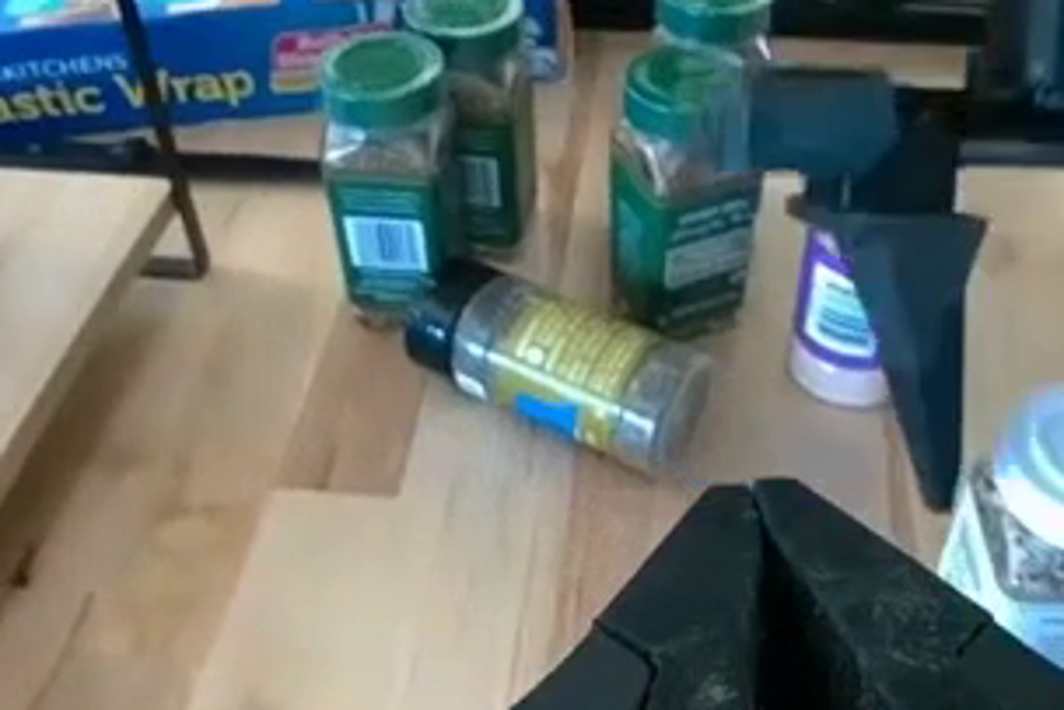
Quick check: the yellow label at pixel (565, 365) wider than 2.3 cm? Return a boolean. True
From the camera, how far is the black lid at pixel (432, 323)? I'd estimate 40.0 cm.
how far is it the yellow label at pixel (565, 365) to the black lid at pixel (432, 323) Around 5.4 cm, point to point.
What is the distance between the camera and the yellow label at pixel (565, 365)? It's roughly 38.1 cm from the lens.
